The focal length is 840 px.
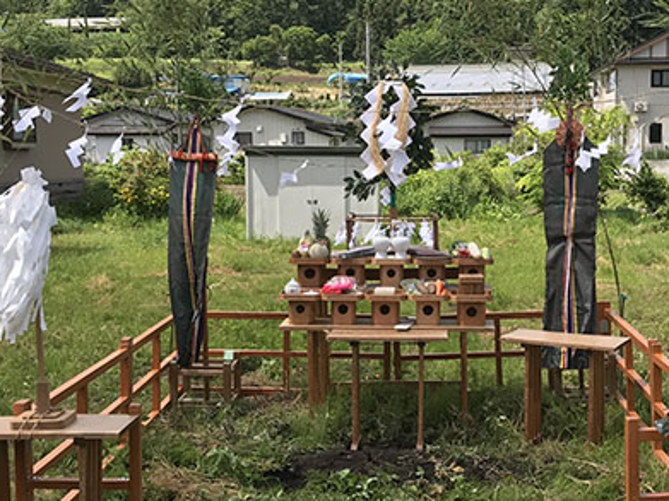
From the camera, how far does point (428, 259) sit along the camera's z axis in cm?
658

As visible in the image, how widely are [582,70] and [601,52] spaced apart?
532mm

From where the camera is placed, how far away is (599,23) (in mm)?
6367

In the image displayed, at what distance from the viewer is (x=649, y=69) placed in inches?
1484

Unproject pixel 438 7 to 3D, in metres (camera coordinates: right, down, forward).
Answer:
(0.91, -2.11, 7.18)

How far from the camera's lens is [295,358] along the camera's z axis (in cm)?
791

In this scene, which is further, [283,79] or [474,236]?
[283,79]

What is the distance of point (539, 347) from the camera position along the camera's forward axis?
567cm

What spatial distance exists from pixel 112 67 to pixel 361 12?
4272 cm

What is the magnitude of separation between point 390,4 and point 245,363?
43515 millimetres

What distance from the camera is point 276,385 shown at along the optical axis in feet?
23.4

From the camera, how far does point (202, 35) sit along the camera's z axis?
7.19m

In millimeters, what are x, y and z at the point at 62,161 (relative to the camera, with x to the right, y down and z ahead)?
(-6680, -2208, 21257)

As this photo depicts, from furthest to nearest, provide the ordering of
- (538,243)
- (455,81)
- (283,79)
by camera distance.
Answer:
(283,79) → (455,81) → (538,243)

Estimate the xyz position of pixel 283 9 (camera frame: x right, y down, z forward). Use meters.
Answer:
(-3.60, -17.13, 59.57)

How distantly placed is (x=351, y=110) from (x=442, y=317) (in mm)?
1997

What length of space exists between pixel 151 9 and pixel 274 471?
3.84m

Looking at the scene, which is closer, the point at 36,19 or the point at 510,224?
the point at 36,19

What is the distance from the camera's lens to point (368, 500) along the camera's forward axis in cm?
484

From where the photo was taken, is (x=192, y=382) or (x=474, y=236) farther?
(x=474, y=236)

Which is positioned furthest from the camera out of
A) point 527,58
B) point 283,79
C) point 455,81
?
point 283,79

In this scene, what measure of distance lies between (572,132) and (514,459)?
7.55ft

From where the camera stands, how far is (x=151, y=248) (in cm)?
1447
